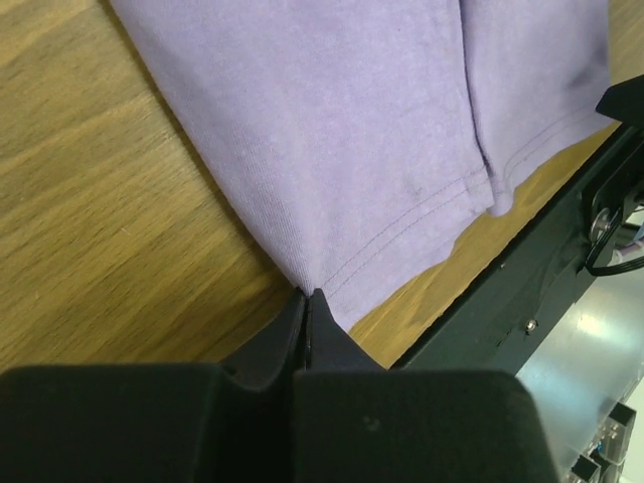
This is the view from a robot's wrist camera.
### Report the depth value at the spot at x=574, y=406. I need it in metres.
~0.473 metres

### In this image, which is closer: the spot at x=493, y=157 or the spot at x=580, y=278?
the spot at x=493, y=157

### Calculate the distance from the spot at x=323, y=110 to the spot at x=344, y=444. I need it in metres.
~0.120 metres

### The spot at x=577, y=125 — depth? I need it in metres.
~0.224 metres

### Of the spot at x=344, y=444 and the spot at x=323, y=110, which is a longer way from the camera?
the spot at x=323, y=110

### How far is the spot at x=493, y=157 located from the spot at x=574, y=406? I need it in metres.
~0.429 metres

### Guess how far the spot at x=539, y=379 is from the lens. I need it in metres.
~0.367 metres

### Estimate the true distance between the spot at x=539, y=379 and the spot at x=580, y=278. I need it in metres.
~0.104 metres

